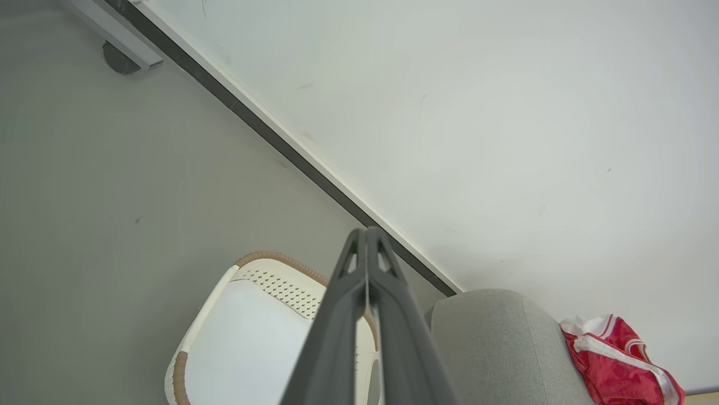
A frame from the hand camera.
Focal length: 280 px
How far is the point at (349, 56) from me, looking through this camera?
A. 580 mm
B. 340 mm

A

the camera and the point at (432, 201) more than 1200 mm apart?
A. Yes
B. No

B

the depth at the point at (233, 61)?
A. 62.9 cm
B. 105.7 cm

A

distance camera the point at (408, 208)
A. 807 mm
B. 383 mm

A

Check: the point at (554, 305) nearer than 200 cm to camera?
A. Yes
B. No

A

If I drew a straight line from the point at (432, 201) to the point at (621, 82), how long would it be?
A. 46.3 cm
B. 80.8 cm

A

